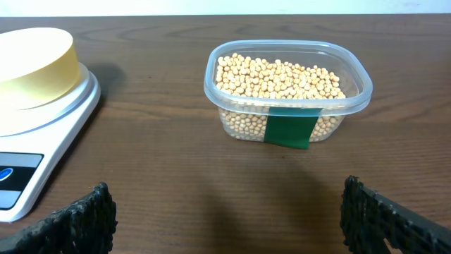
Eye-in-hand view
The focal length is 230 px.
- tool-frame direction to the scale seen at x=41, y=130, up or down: Down
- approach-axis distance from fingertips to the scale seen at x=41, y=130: 149 mm
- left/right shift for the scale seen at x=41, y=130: Left by 199 mm
